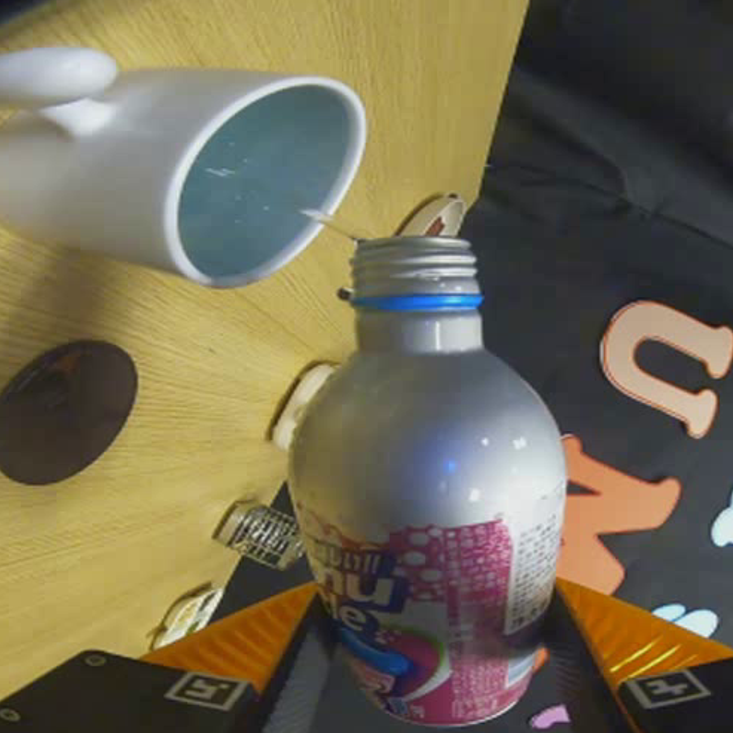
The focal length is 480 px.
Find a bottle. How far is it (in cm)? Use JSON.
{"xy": [430, 454], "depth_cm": 9.1}
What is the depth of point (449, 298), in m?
0.10
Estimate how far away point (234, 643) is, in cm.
9.5
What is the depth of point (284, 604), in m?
0.12
